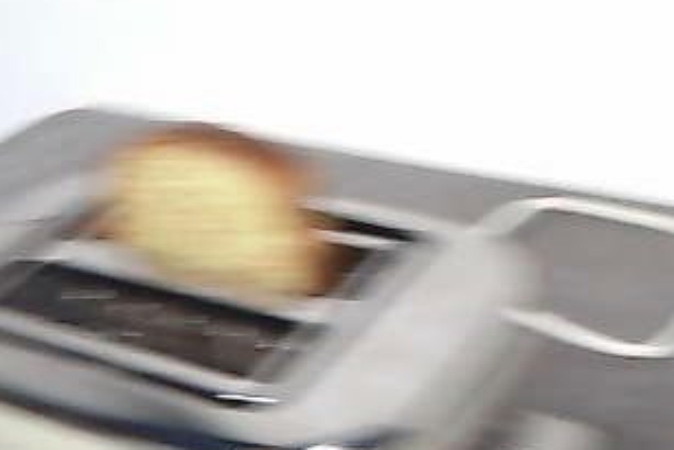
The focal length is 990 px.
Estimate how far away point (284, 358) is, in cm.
34.2
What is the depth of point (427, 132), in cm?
82.1
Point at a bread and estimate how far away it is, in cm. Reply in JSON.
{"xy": [205, 200], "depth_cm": 38.5}
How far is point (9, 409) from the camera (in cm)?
34.9
